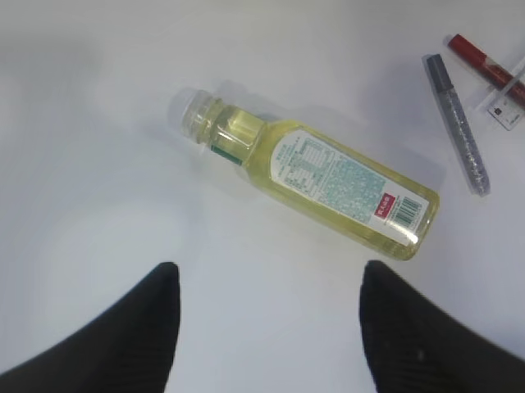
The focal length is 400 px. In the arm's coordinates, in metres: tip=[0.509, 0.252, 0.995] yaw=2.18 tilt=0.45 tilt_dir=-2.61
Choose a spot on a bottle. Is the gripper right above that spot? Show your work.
Bottle: at (320, 184)
Going straight down, the gripper lands at: (255, 241)
Offset right in the picture ≈ 0.045 m
Offset up in the picture ≈ 0.045 m
Picture right, in the arm's axes = (cos(yaw), sin(yaw)) = (cos(2.18), sin(2.18)) = (-0.572, 0.820)
Picture up, in the arm's axes = (-sin(yaw), cos(yaw)) = (-0.820, -0.572)
Move = offset right · picture right + offset up · picture up = 0.045 · (-0.572, 0.820) + 0.045 · (-0.820, -0.572) = (-0.063, 0.011) m
New position = tip + move = (0.509, 0.252) + (-0.063, 0.011) = (0.446, 0.263) m
Distance to move = √((-0.063)² + 0.011²) = 0.064 m
Lined up (within 0.02 m)? 0.064 ≥ 0.02, so no
